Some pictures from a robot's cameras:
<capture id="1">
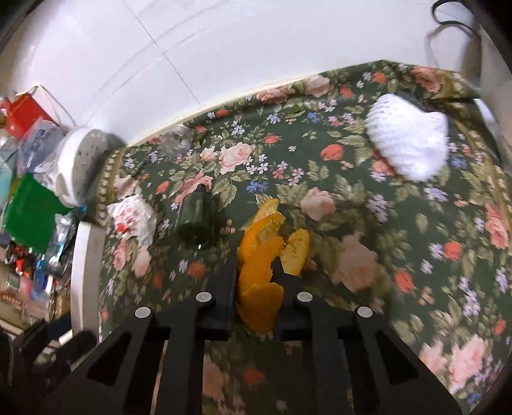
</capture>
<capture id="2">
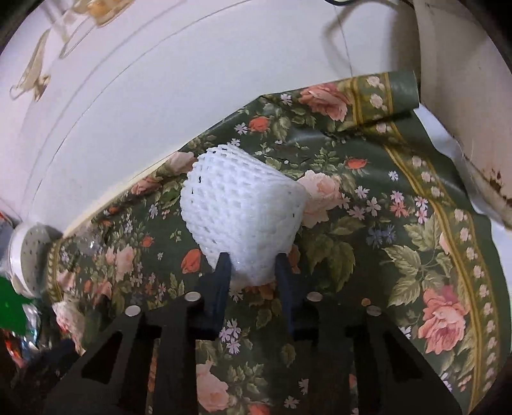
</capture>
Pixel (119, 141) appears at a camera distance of 19 cm.
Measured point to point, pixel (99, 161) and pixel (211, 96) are 18 cm apart.
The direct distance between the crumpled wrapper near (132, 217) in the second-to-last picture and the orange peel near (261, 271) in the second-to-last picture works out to 19 cm.
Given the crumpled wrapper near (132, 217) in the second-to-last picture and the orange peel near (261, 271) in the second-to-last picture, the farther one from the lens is the crumpled wrapper.
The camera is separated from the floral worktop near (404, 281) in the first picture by 11 cm.
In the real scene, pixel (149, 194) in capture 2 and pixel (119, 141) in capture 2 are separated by 9 cm, point to point.
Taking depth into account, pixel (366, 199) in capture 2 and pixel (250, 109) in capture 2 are 14 cm apart.
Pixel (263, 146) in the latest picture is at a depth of 21 cm.
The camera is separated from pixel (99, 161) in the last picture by 20 cm.
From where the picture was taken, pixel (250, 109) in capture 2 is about 18 cm away.
